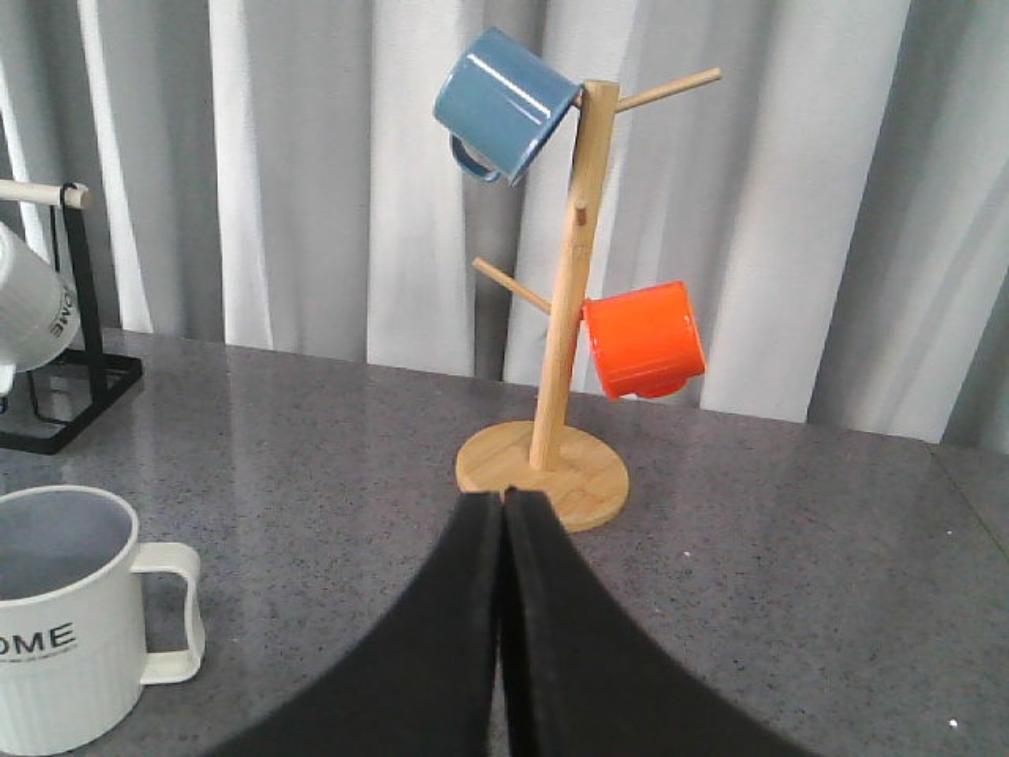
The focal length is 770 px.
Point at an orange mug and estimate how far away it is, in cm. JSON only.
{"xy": [642, 330], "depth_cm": 50.1}
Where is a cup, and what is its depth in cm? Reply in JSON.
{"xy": [502, 101], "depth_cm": 44.8}
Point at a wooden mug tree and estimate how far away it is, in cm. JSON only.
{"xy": [541, 453], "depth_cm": 57.4}
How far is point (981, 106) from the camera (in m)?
0.57
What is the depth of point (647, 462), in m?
0.62
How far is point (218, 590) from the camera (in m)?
0.46
